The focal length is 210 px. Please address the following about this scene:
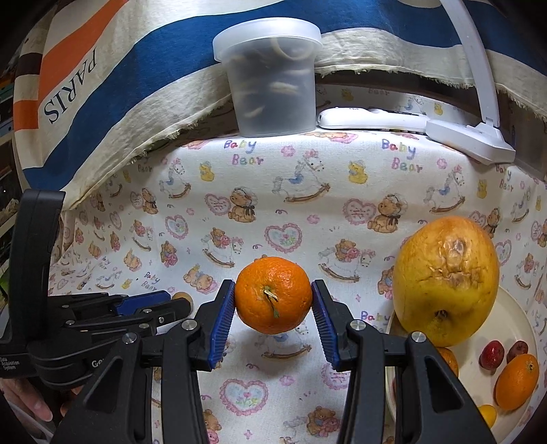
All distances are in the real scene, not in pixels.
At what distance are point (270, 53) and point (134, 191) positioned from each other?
22.7 cm

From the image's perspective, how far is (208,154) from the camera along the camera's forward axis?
0.583 ft

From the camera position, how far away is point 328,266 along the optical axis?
0.654 ft

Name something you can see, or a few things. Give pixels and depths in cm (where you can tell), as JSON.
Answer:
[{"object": "small orange fruit", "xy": [516, 381]}, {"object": "white remote", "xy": [369, 118], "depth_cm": 16.8}, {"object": "printed cloth", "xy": [308, 212], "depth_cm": 18.1}, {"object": "large yellow fruit", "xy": [446, 280], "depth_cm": 8.2}, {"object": "white lamp", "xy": [475, 137]}, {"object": "lidded translucent tub", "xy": [272, 75], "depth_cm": 13.9}]

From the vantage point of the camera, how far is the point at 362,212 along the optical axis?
0.168m

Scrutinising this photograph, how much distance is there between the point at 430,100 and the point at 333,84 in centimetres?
13.6

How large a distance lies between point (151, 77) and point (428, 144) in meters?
0.252

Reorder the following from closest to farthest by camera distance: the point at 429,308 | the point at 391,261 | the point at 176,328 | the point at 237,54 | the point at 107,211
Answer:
the point at 176,328
the point at 429,308
the point at 237,54
the point at 391,261
the point at 107,211

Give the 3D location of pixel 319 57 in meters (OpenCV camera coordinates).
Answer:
(0.047, -0.176, 0.156)

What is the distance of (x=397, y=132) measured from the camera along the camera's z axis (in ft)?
0.546

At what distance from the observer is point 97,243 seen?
0.291 metres

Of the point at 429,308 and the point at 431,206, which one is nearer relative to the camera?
the point at 429,308

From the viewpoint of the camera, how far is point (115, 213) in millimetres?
253

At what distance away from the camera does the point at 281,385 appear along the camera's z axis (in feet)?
0.413

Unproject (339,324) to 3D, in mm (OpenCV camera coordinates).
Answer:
(27, 39, 77)

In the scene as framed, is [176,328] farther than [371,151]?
No

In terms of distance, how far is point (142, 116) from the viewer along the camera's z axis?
0.147 metres
